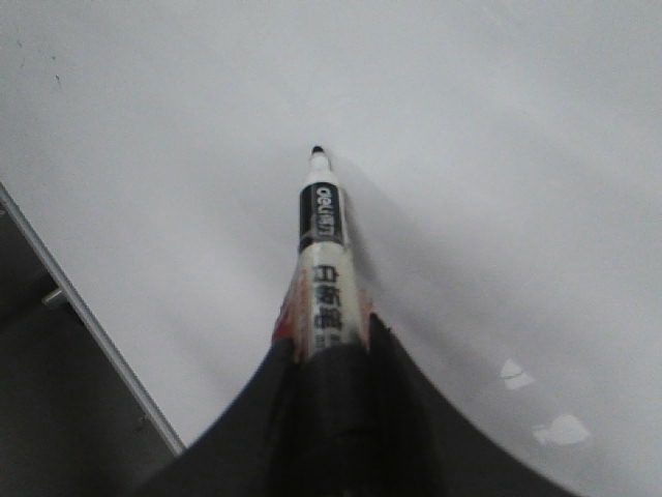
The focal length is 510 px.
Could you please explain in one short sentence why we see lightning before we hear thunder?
Light travels much faster than sound, so the flash reaches us first.
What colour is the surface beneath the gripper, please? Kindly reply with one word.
White
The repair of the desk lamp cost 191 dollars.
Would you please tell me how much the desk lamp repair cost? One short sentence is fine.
The desk lamp repair cost 191 dollars.
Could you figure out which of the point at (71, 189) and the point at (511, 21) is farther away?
the point at (71, 189)
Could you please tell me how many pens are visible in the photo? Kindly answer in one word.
One
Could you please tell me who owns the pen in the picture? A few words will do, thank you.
Sorry, the photo can't show that.
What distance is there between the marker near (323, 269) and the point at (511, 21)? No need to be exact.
approximately 8 centimetres
